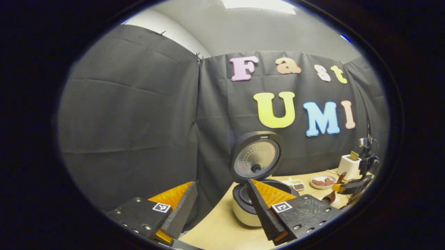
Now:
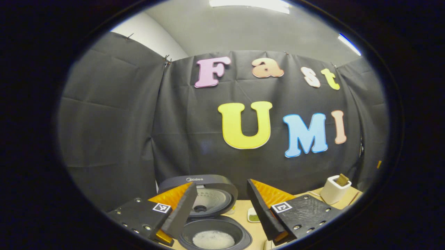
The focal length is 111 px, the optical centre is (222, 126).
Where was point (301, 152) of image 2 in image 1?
[319, 132]
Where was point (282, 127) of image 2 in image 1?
[302, 112]
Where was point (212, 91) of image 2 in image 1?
[246, 83]
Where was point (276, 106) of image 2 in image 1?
[297, 95]
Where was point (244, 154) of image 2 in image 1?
[276, 132]
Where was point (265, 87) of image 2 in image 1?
[288, 81]
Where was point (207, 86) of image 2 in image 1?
[242, 79]
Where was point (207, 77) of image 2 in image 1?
[241, 73]
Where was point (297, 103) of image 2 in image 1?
[313, 94]
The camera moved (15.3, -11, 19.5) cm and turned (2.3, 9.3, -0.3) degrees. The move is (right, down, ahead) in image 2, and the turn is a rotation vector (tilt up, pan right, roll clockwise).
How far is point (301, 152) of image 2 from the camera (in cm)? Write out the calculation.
In image 1: (319, 132)
Lens distortion: too large to triangulate
Depth ≈ 60.4 cm
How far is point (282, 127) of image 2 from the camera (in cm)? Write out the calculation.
In image 1: (302, 112)
Lens distortion: too large to triangulate
Depth ≈ 65.9 cm
